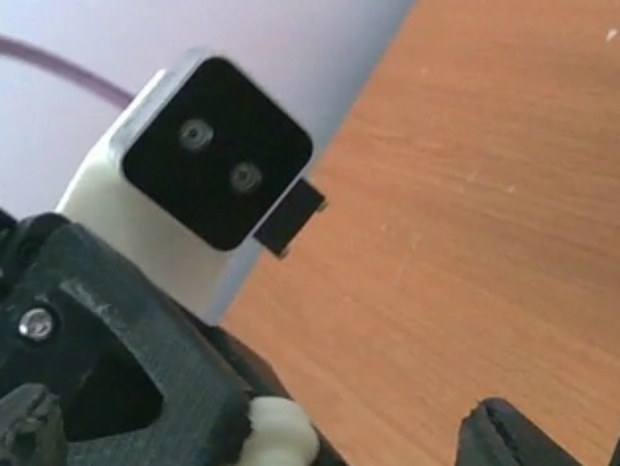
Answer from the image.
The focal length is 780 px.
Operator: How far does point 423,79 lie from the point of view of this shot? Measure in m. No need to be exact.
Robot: Approximately 0.58 m.
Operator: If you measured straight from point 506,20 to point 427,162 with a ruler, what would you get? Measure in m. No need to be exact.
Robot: Approximately 0.12 m.
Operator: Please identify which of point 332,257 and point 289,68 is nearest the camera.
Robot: Point 332,257.
